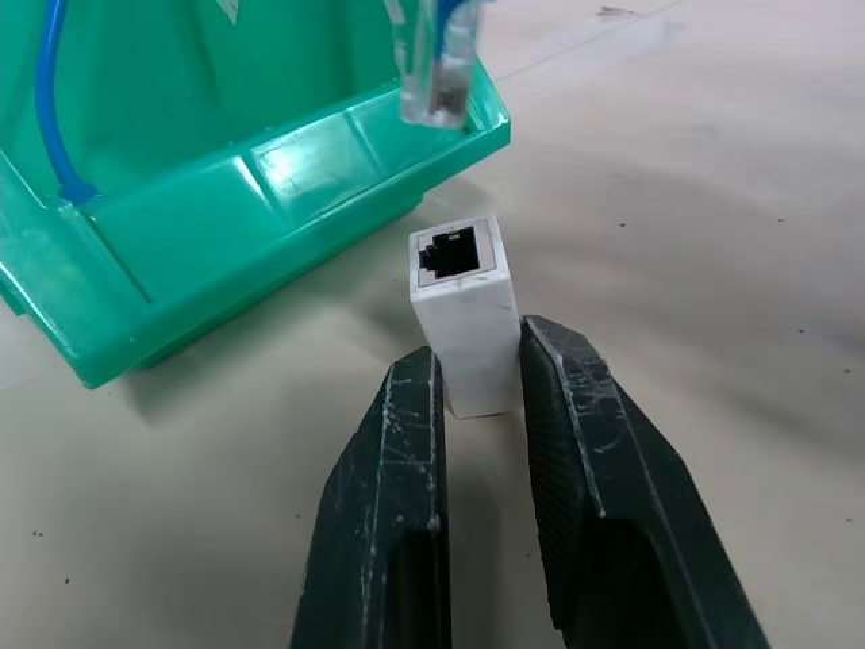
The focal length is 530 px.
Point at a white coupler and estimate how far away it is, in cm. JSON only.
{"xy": [462, 308], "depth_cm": 9.0}
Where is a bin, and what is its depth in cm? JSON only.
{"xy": [272, 203], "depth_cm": 11.6}
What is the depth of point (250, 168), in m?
0.114
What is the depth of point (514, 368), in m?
0.099
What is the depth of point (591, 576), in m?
0.062
